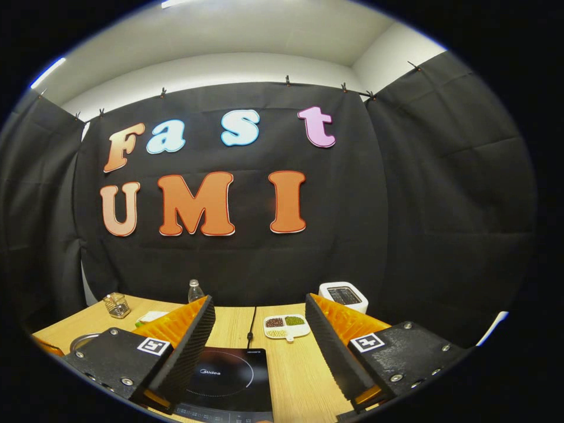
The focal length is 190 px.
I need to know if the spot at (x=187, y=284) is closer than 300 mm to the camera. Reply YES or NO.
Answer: NO
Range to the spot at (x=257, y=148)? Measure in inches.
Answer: approx. 32.8 in
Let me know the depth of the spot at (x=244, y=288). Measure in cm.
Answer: approx. 78.7 cm
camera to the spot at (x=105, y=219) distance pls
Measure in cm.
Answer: approx. 67.3 cm
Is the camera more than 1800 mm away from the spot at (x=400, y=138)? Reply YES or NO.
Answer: NO
